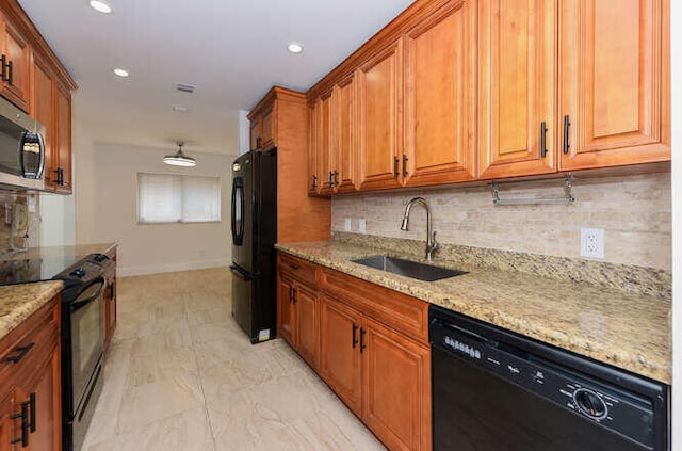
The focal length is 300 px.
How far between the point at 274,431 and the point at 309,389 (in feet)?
1.33

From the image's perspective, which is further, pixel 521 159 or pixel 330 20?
pixel 330 20

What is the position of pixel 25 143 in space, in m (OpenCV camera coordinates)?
(-1.71, -0.44, 1.63)

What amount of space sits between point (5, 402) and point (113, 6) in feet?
6.70

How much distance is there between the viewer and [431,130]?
5.43 ft

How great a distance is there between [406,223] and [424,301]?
675mm

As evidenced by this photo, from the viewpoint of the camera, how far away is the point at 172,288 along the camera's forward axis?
468cm

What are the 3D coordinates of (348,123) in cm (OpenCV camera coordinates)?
(6, -79, 233)

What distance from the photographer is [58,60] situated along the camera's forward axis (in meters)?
2.34

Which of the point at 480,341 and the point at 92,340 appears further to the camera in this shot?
the point at 92,340

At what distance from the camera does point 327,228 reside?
10.4ft

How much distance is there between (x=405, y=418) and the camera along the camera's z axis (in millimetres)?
1354

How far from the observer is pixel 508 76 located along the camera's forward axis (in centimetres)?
129

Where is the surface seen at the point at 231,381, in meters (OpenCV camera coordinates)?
(-0.78, 1.11, 2.16)

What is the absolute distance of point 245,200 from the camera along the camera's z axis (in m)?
2.86

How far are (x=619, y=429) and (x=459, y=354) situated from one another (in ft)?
1.43

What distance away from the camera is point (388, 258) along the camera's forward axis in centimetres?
220

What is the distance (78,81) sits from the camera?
2795 mm

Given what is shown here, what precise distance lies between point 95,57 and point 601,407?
3501mm

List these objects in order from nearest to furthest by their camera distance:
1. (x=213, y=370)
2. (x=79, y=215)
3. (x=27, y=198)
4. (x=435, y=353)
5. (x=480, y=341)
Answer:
(x=480, y=341) → (x=435, y=353) → (x=213, y=370) → (x=27, y=198) → (x=79, y=215)

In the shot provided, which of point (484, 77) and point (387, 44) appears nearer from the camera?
point (484, 77)

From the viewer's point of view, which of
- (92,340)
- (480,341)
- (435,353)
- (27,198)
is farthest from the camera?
(27,198)

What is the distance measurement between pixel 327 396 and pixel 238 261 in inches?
64.4
